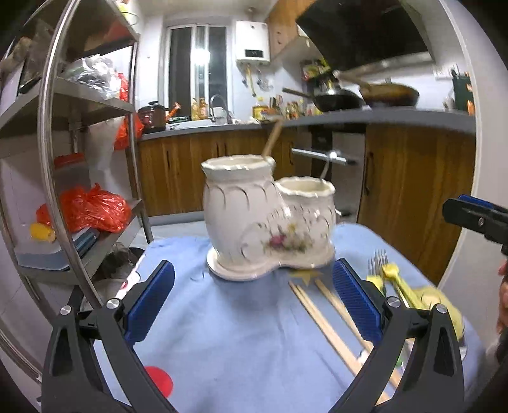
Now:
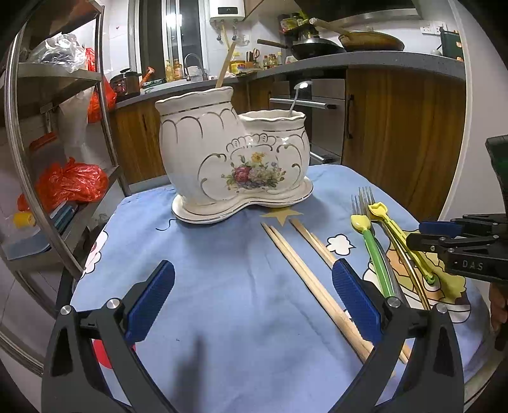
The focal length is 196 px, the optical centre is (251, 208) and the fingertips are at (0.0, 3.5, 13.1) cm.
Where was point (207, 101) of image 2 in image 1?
[254, 174]
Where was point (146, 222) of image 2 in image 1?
[180, 271]
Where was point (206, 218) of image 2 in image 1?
[239, 276]
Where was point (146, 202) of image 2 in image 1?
[179, 250]
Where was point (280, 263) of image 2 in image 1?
[304, 318]
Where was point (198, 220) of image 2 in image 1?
[233, 277]
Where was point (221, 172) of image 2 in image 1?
[260, 239]
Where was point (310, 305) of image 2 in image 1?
[329, 354]
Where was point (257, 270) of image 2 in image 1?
[285, 325]
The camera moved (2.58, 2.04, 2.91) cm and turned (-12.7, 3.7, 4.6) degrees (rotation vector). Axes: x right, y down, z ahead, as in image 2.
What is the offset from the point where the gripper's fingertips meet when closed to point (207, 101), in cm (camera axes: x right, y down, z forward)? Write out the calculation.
Same point in image 1: (254, 174)
Lens distortion: too large to triangulate
Depth by eye ≈ 15.4 cm
Right of the camera ≈ -4.0 cm
Down from the camera ≈ -9.6 cm
From the fingertips = (right, down, depth) - fingertips = (-4.0, -9.6, 15.4) - (0.0, 3.5, 13.1) = (-4.0, -13.1, 2.3) cm
Between the fingers? no
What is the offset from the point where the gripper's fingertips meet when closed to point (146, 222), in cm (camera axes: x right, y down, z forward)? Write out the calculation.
Same point in image 1: (180, 271)
Lens distortion: too large to triangulate
Depth by eye ≈ 22.9 cm
Right of the camera ≈ -13.7 cm
Down from the camera ≈ 1.8 cm
From the fingertips = (right, down, depth) - fingertips = (-13.7, 1.8, 22.9) - (0.0, 3.5, 13.1) = (-13.7, -1.7, 9.8) cm
Between the fingers? no
